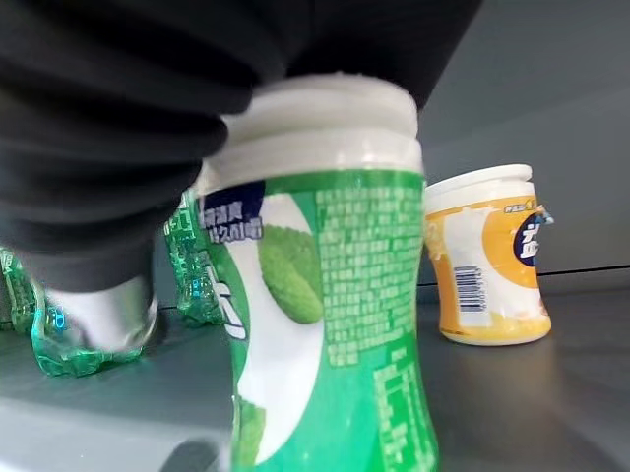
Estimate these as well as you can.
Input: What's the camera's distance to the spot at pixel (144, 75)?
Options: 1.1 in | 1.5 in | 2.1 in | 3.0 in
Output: 1.5 in
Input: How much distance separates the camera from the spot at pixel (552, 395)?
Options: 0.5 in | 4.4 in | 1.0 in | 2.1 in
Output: 4.4 in
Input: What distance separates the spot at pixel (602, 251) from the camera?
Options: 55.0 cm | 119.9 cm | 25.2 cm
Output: 25.2 cm
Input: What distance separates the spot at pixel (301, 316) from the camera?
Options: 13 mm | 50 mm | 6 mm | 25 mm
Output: 50 mm
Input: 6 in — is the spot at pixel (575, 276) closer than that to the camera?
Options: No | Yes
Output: No
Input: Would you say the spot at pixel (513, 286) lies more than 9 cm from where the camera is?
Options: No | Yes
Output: Yes
